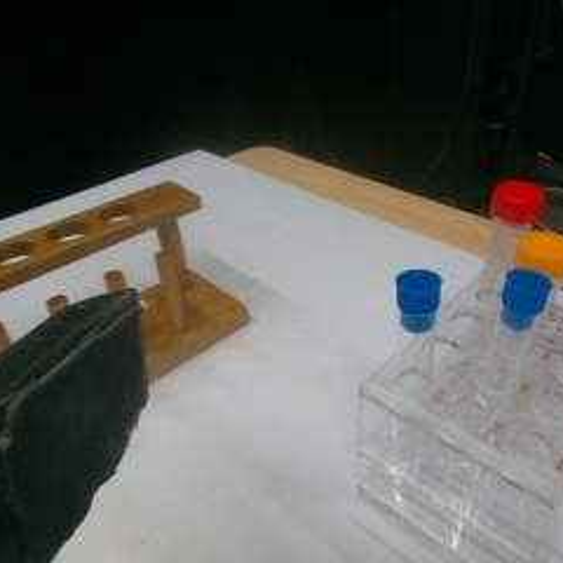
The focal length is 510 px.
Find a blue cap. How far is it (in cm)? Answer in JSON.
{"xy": [528, 285], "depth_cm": 18.0}
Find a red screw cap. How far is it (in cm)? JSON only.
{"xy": [519, 195], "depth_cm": 21.3}
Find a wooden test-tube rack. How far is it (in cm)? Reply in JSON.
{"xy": [191, 313], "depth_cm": 33.3}
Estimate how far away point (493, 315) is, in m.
0.239
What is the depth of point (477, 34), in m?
1.340
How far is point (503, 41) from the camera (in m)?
1.452
